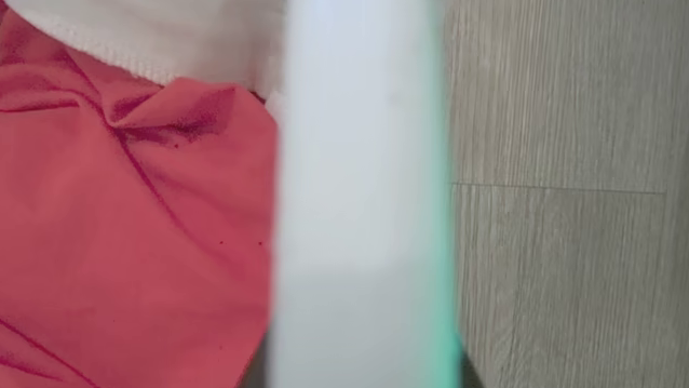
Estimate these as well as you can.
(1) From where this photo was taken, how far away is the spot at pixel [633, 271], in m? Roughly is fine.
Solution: 0.31 metres
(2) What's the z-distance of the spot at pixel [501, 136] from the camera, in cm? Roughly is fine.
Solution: 31 centimetres
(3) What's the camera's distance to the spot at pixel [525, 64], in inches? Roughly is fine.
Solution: 12 inches
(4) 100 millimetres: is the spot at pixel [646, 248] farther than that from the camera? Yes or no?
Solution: yes
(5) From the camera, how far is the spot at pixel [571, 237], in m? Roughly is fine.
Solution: 0.31 metres
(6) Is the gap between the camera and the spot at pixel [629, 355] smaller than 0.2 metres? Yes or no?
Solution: no
